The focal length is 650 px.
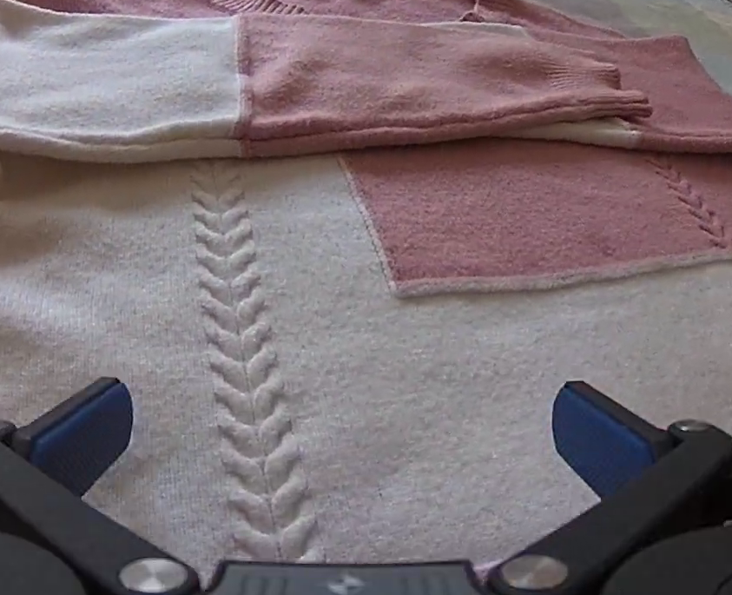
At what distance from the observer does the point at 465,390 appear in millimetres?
194

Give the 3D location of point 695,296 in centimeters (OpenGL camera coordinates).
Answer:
(13.9, -0.2, -24.8)

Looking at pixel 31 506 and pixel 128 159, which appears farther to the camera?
pixel 128 159

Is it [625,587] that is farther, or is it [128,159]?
[128,159]

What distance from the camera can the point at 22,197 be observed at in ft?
0.66

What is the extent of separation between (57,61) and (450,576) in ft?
0.95

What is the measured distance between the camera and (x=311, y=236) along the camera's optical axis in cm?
22.7

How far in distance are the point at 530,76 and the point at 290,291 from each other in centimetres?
20.9

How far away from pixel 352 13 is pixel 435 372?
0.909ft

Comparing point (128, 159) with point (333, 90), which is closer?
point (128, 159)

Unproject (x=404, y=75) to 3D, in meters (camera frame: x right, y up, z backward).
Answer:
(0.019, 0.110, -0.309)

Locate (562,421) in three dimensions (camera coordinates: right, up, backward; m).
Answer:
(0.043, -0.028, -0.138)

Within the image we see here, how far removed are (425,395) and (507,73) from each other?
21.6cm

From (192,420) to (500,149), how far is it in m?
0.20

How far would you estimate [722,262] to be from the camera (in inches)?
10.57

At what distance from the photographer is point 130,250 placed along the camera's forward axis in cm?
20.5

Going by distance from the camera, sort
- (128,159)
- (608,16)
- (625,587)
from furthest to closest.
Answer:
(608,16) > (128,159) > (625,587)

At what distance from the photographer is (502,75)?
33.1 centimetres

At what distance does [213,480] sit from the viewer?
156 millimetres

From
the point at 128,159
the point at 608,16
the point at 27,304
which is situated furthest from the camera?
the point at 608,16

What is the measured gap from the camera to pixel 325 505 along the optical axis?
0.521ft

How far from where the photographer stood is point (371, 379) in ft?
0.62

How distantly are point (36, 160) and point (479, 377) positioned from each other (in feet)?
0.57
